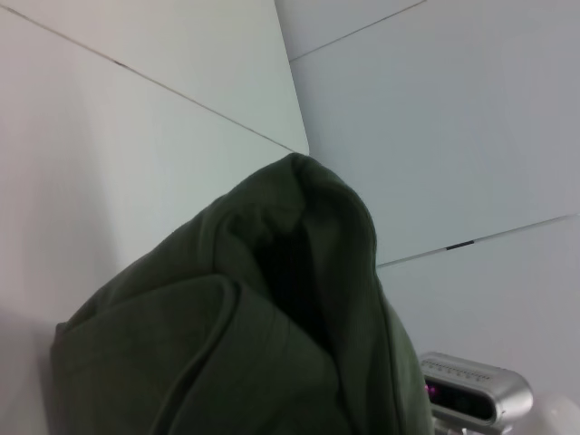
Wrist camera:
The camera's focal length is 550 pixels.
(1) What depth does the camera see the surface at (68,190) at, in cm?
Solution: 37.9 cm.
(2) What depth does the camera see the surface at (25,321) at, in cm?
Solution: 31.7 cm.
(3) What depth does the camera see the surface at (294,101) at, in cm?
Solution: 89.5 cm.
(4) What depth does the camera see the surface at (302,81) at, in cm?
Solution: 92.2 cm.
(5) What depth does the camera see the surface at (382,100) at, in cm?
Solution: 85.4 cm.
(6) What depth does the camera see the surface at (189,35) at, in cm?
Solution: 61.9 cm.
